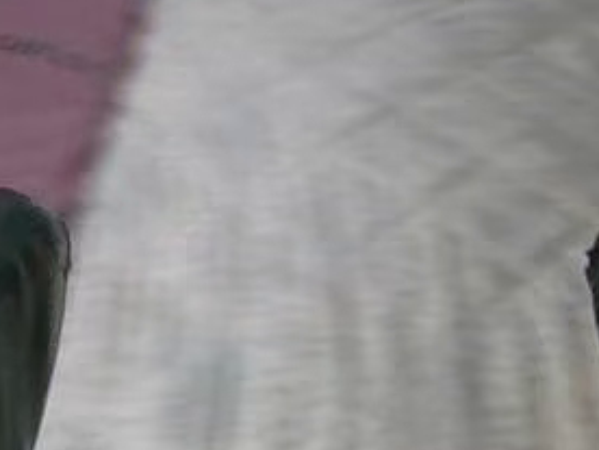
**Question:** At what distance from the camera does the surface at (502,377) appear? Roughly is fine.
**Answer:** Roughly 567mm

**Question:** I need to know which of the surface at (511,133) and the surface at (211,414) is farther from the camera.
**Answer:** The surface at (511,133)

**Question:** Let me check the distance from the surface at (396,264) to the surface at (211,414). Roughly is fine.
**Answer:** Roughly 182mm

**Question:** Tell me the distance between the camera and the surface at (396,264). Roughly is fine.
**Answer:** Roughly 628mm

